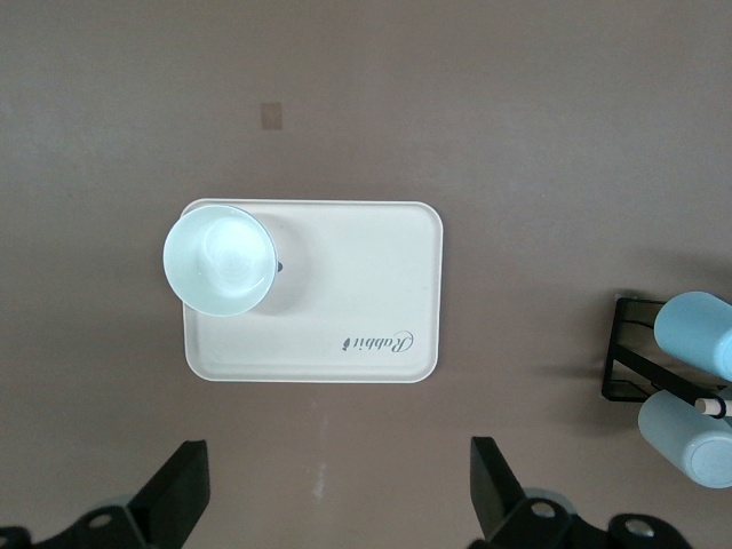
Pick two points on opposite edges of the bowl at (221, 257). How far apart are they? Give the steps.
True span ≈ 11.8 cm
Edges: (168, 234), (270, 285)
Apparent span = √((270 − 168)² + (285 − 234)²) = 114 px
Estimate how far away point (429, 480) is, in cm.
57.5
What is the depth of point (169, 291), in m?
0.53
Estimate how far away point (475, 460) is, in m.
0.14
